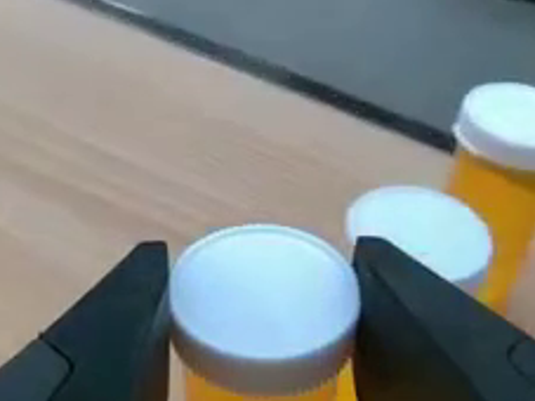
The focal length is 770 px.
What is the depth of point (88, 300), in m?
0.085
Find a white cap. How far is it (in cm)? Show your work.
Pixel: (265, 303)
Opposite edges: (170, 310), (359, 310)
Apparent size = 359 - 170 = 189 px
Physical size ≈ 2.3 cm
Distance from the camera = focal length · physical size / apparent size = 770 · 2.3 / 189 = 9.4 cm
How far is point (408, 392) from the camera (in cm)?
8.0
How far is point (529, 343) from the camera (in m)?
0.072
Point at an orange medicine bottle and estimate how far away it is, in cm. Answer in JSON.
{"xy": [522, 130], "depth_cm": 17.2}
